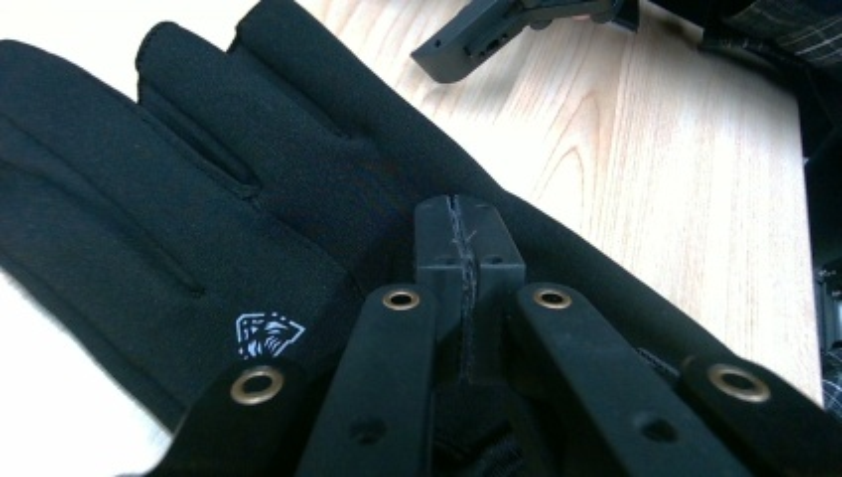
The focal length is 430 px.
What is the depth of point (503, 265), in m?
0.083
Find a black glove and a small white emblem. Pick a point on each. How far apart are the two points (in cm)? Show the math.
Black glove: pixel (199, 189), depth ~ 13.9 cm
Small white emblem: pixel (269, 334), depth ~ 11.7 cm
Gap across the image ~ 5.2 cm
Depth gap = 13.9 - 11.7 = 2.2 cm
Total distance = sqrt(gap across the image**2 + depth gap**2) = sqrt(5.2**2 + 2.2**2) = 5.6 cm
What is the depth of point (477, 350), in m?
0.087
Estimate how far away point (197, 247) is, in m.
0.126
